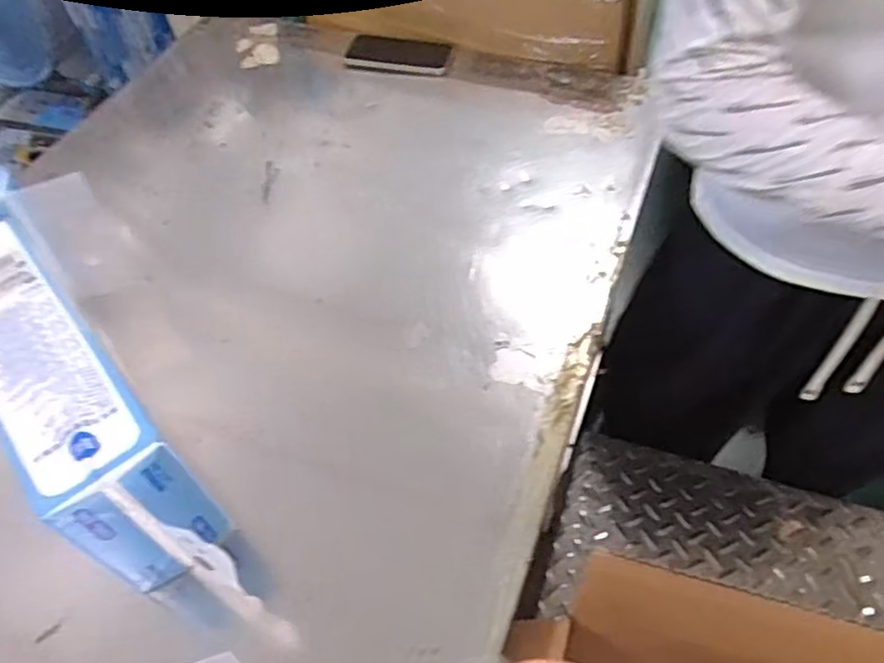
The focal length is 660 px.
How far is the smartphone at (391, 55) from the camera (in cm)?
101.8
